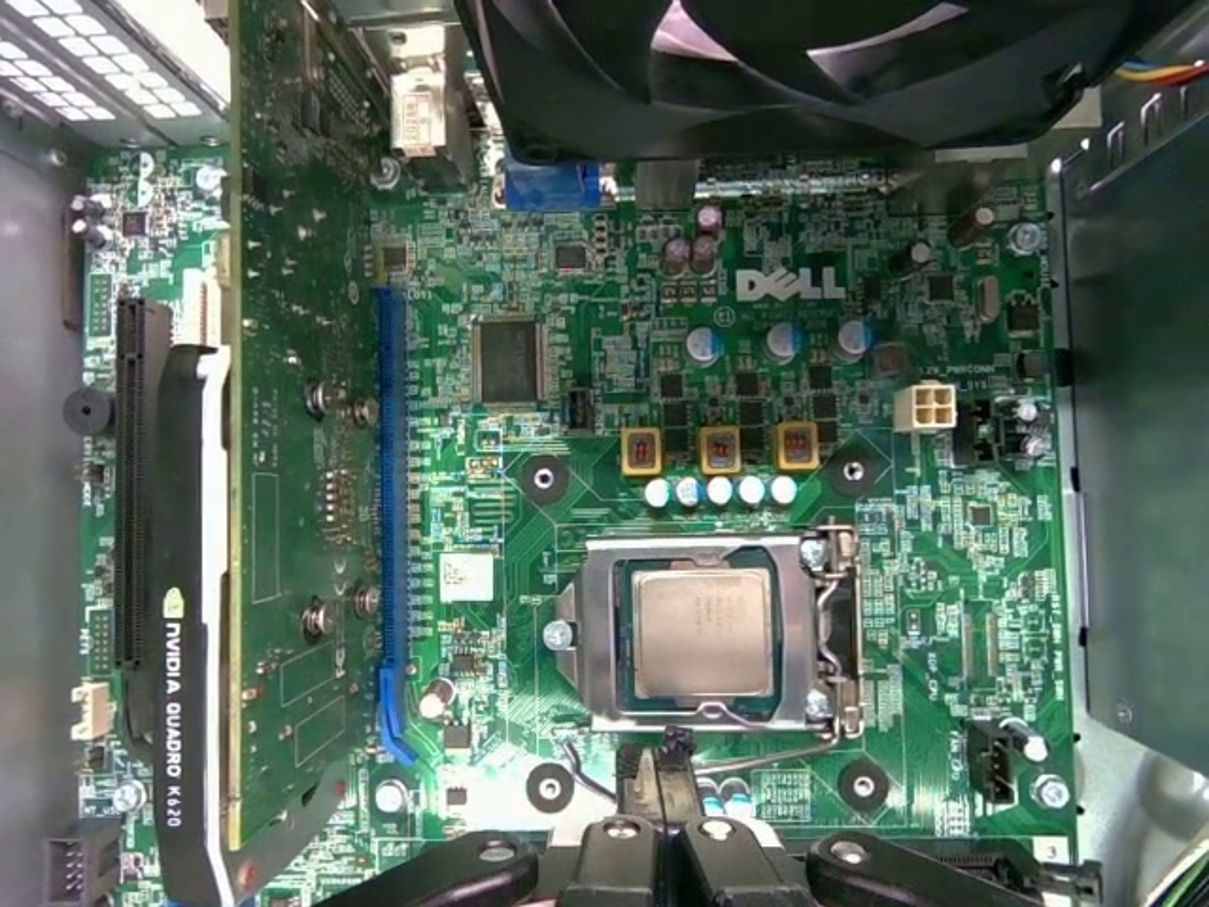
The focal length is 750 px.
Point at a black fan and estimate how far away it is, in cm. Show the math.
Pixel: (607, 80)
Opposite edges: (488, 81), (1087, 81)
Size in the image = 1087 − 488 = 599 px
Actual size ≈ 9.2 cm
Depth = focal length × actual size ÷ size in the image = 750 × 9.2 ÷ 599 = 11.5 cm
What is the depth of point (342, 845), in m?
0.182
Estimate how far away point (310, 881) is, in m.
0.182
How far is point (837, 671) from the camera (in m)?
0.177
